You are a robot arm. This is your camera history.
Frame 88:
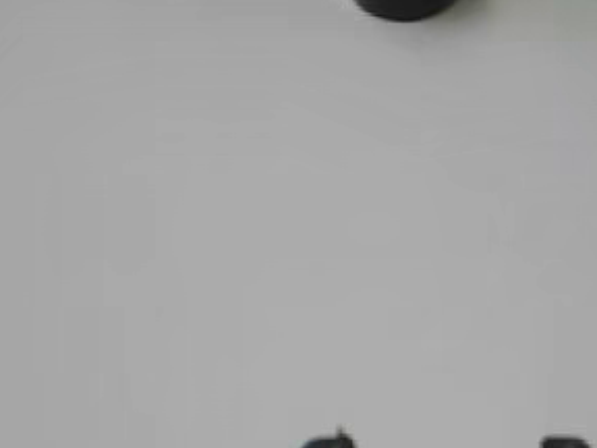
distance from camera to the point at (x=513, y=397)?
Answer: about 383 mm
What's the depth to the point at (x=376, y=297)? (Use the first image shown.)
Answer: about 425 mm
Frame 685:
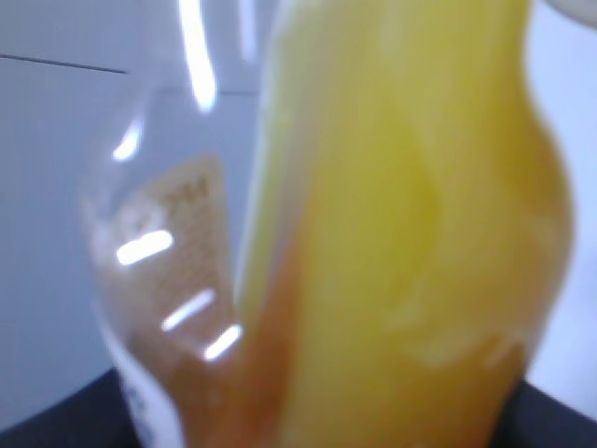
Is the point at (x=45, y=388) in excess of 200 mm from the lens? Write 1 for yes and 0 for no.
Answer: 1
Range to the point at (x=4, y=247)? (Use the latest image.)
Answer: about 381 mm
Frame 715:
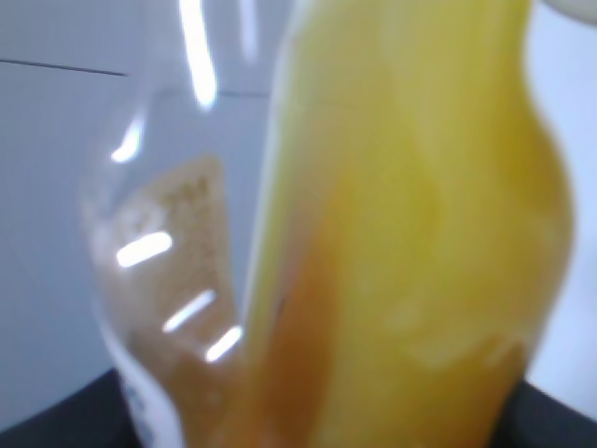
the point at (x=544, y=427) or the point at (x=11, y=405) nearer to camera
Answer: the point at (x=544, y=427)
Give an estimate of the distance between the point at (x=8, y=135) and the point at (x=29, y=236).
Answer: about 89 mm
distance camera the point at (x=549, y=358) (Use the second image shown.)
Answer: about 176 mm
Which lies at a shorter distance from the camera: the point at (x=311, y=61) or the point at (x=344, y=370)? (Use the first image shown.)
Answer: the point at (x=344, y=370)
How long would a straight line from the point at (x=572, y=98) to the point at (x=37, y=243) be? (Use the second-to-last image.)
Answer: about 393 mm
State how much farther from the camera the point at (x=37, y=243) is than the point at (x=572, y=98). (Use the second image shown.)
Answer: about 214 mm
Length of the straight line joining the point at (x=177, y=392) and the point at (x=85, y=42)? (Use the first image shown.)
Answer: about 236 mm
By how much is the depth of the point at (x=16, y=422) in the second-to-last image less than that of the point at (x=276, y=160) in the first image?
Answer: 123 mm
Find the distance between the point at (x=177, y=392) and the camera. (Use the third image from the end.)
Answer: about 411 mm
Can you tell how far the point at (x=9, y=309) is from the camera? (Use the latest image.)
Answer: about 378 mm
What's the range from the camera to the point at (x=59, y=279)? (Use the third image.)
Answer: about 394 mm
